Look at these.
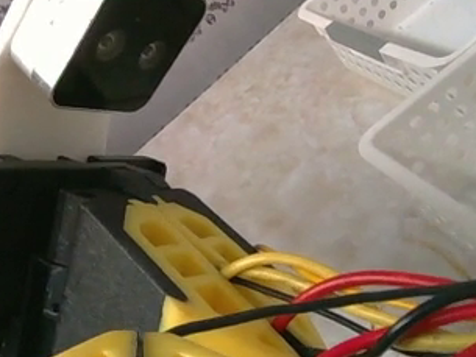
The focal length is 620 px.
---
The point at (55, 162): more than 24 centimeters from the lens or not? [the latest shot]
No
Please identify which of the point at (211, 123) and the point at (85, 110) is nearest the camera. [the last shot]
The point at (85, 110)
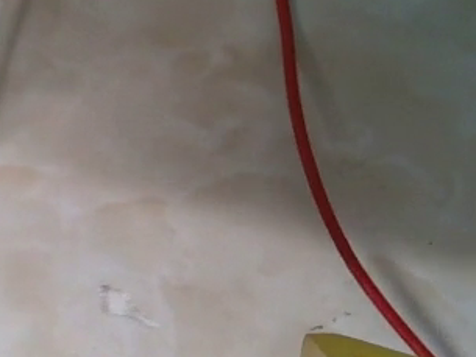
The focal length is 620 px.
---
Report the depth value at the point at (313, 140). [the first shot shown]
58.5 centimeters
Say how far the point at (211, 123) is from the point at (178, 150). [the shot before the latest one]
4.8 centimeters
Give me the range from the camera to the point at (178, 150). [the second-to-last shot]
70.4 centimeters
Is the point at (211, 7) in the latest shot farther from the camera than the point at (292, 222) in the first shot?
No
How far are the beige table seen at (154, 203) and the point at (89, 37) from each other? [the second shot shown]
4.8 centimeters
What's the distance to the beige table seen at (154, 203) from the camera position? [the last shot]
16.3 centimeters
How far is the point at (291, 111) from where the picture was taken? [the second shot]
15.9 centimeters
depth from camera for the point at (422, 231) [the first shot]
45.3 centimeters
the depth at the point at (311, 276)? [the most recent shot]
16.2 centimeters
